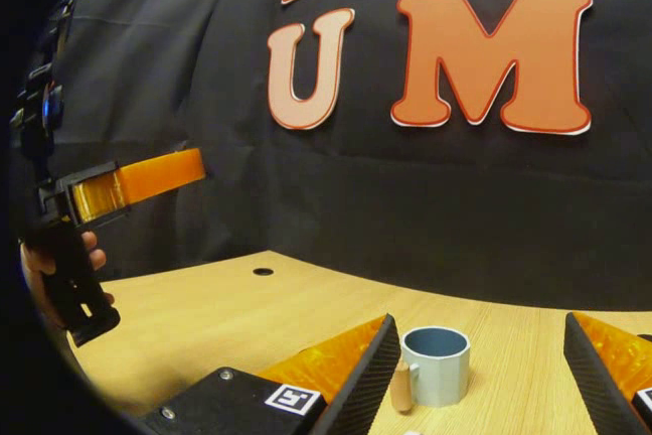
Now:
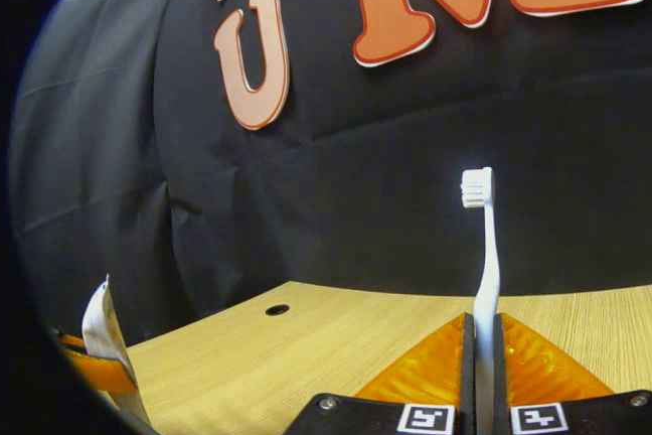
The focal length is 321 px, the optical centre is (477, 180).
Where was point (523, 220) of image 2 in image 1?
[465, 245]
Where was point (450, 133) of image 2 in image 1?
[435, 181]
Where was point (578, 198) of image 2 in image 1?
[502, 239]
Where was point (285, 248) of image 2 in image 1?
[276, 223]
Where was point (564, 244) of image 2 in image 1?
[487, 267]
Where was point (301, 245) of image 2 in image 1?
[296, 224]
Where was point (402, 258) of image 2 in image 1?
[374, 255]
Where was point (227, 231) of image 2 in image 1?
[228, 201]
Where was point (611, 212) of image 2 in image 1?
[521, 252]
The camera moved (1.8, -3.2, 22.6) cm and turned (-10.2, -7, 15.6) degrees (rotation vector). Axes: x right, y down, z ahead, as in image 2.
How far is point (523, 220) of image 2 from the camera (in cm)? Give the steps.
In image 1: (465, 245)
Lens distortion: too large to triangulate
Estimated depth: about 40.0 cm
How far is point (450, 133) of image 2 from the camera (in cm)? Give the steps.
In image 1: (435, 181)
Lens distortion: too large to triangulate
Estimated depth: about 38.7 cm
